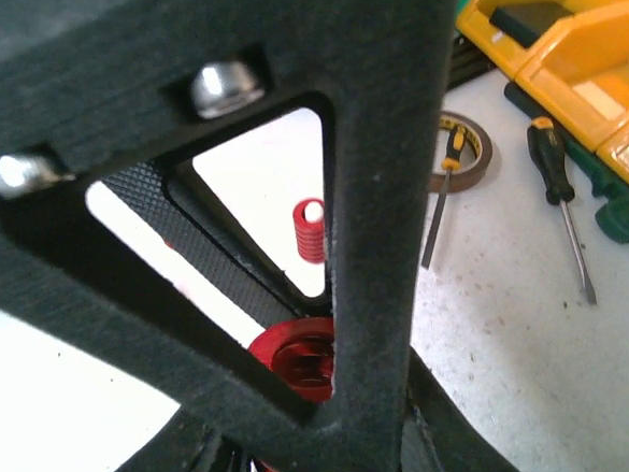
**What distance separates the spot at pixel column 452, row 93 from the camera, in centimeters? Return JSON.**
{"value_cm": 47.7}

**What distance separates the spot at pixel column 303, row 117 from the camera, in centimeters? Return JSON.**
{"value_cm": 45.8}

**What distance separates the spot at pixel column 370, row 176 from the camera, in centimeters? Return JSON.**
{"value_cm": 4.5}

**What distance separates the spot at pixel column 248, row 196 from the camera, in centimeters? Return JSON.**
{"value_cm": 39.9}

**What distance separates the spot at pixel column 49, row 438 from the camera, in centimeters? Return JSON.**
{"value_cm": 28.7}

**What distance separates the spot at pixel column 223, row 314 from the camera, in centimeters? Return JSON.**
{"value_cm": 32.6}

